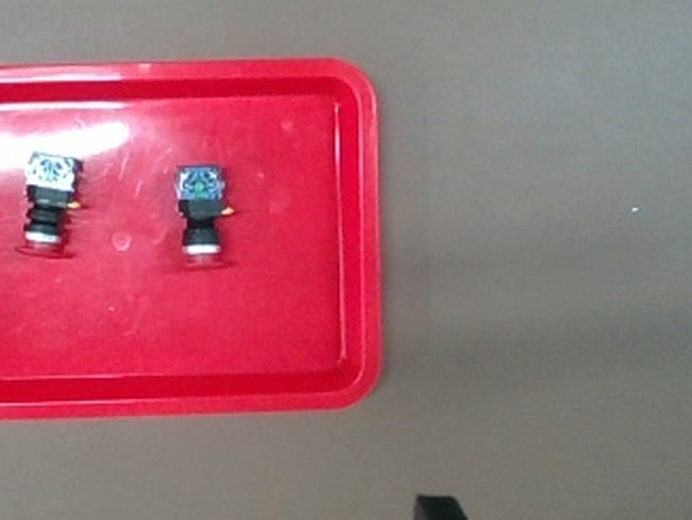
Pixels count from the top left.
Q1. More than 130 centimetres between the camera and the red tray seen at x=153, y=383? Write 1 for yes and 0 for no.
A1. 0

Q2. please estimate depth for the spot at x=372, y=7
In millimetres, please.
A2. Its depth is about 645 millimetres.

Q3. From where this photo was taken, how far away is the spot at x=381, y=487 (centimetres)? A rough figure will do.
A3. About 68 centimetres.

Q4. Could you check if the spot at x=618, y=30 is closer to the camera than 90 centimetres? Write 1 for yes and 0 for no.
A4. 1

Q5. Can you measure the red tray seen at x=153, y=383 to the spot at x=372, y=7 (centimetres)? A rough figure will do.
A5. Around 34 centimetres, point to point.

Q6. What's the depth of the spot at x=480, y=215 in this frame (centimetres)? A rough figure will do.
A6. That's 68 centimetres.

